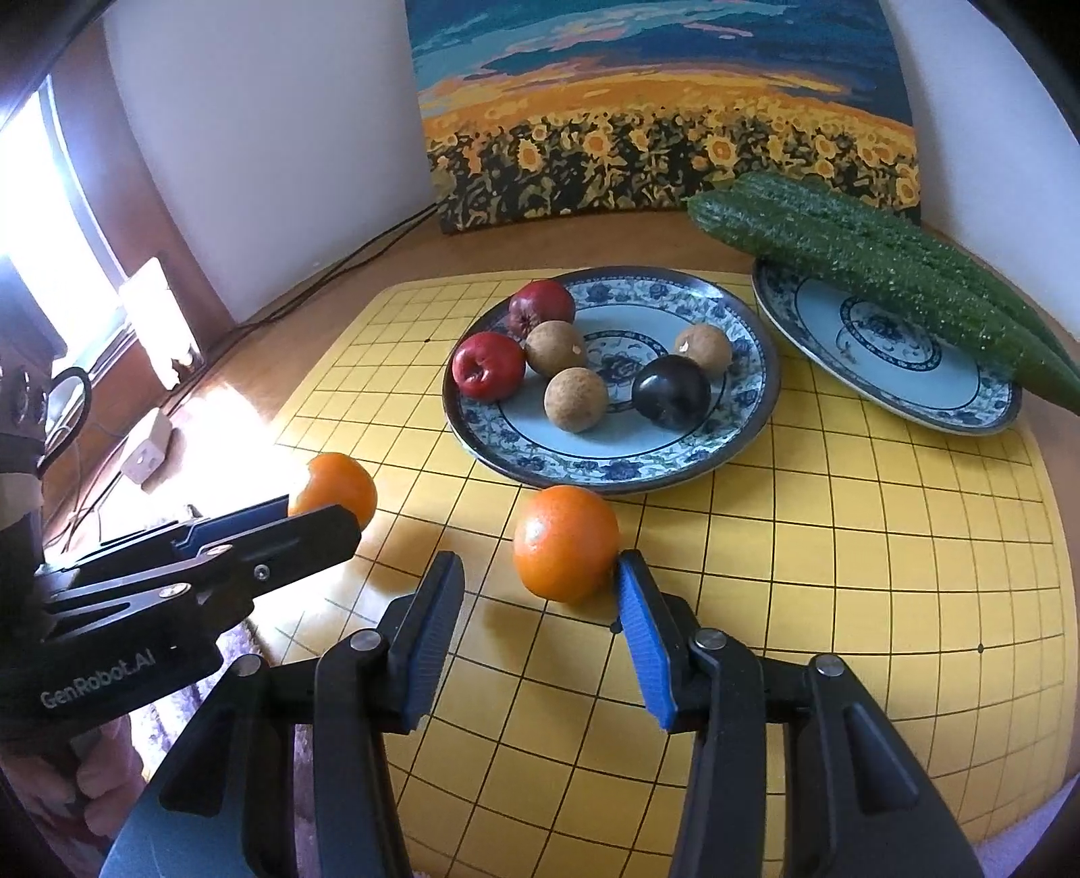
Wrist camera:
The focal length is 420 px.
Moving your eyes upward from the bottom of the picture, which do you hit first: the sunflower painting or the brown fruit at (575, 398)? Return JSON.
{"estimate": "the brown fruit"}

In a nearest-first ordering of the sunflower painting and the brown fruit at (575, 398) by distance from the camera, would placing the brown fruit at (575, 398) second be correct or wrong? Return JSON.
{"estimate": "wrong"}

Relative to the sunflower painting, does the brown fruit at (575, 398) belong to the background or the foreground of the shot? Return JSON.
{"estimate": "the foreground"}

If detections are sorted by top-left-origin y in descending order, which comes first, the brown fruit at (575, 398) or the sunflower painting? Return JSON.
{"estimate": "the brown fruit"}

